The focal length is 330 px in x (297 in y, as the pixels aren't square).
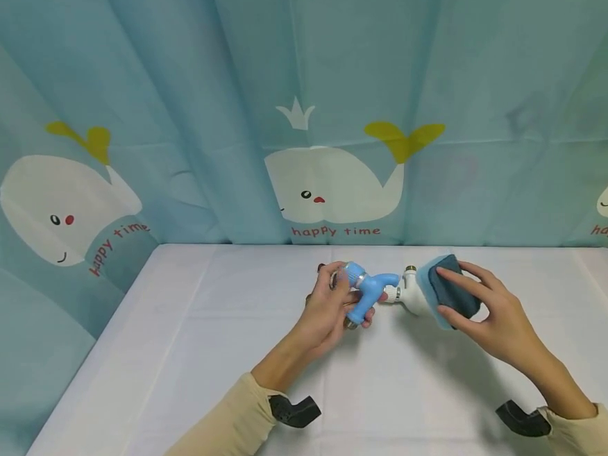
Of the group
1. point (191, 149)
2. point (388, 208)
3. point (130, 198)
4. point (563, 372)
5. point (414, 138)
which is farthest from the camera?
point (130, 198)

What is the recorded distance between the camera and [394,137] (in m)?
0.474

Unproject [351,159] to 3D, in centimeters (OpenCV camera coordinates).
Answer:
(7.4, -12.1, 51.1)

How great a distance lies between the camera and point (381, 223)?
0.639 meters

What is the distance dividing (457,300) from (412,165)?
0.242 m

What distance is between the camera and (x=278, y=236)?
0.705m

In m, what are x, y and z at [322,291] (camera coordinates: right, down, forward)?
(0.026, 0.100, 0.461)

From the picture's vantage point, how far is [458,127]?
17.57 inches

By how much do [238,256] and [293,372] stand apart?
35.3 cm

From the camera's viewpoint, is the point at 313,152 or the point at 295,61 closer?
the point at 295,61

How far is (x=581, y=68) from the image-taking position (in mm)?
365

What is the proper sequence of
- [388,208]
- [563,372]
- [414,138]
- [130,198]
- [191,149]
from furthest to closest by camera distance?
[130,198] > [388,208] > [191,149] > [414,138] > [563,372]

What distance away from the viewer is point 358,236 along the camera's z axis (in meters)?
0.672

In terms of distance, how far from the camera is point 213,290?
661 millimetres

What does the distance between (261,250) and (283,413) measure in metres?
0.395

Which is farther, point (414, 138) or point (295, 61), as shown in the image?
point (414, 138)

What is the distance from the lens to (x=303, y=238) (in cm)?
70.6

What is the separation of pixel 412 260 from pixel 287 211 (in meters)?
0.273

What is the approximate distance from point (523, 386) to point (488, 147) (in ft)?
1.292

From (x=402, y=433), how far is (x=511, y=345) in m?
0.215

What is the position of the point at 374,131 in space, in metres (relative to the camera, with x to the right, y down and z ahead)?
(0.102, -0.156, 0.465)

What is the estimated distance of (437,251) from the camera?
664 mm
